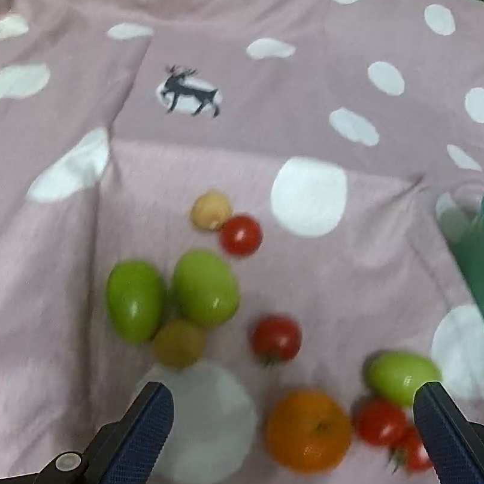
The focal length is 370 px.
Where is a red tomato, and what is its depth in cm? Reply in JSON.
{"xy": [239, 236], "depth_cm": 23.7}
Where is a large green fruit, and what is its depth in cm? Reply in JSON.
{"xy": [203, 281], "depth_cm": 19.4}
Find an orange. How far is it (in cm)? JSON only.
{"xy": [309, 430], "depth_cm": 16.6}
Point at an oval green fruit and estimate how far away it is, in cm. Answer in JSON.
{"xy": [396, 374], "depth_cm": 21.2}
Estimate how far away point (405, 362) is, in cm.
21.6
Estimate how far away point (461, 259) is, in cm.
29.9
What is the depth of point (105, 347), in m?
0.174
